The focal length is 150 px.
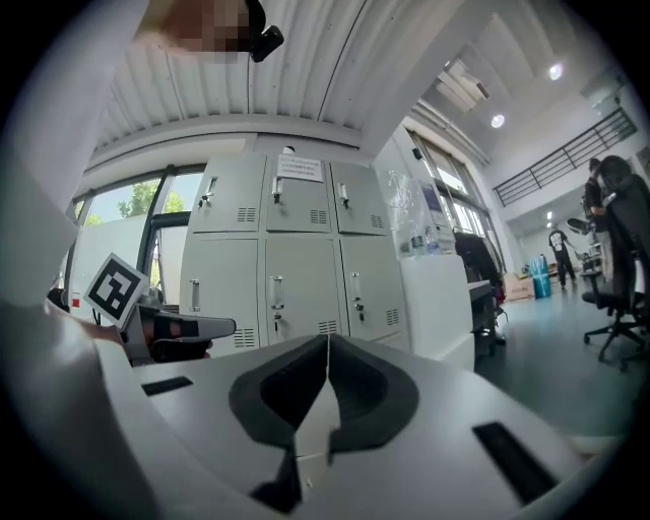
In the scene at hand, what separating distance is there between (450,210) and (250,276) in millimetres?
3445

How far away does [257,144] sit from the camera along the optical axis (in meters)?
1.179

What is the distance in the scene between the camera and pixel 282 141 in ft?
4.163

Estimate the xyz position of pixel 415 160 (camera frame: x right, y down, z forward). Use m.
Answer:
(1.336, -1.502, 1.899)

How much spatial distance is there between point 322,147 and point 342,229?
128.0 centimetres

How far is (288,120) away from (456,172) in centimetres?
462.1

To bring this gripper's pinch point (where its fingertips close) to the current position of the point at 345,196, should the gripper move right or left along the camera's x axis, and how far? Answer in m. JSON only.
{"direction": "right", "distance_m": 0.091}

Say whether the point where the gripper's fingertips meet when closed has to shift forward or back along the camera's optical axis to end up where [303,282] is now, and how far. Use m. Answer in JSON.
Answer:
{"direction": "forward", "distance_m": 0.431}

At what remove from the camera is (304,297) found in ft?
1.724

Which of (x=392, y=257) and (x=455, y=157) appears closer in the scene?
(x=392, y=257)

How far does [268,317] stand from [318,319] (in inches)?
6.76

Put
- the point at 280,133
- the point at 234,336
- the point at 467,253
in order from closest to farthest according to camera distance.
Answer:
the point at 234,336 → the point at 280,133 → the point at 467,253

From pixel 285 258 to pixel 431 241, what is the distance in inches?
31.84

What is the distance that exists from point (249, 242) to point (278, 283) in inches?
7.57

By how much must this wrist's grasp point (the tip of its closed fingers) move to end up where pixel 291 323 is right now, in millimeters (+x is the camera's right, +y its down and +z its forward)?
(-114, 161, 379)

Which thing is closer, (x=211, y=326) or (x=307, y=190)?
(x=211, y=326)

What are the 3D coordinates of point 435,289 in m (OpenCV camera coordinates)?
(0.531, 0.149, 0.661)

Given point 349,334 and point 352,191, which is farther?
point 352,191

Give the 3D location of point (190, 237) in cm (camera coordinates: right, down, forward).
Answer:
(-51.7, -8.5, 45.9)

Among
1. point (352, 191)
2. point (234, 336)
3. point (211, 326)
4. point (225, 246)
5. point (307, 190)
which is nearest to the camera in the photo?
point (211, 326)

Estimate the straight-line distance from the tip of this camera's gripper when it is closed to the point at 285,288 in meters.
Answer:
0.429

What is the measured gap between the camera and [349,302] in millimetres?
573

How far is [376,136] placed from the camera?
1.330 metres

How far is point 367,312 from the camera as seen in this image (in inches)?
22.89

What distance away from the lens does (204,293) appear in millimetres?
437

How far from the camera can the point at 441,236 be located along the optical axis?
1.555 metres

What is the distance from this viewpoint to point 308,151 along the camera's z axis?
131.9cm
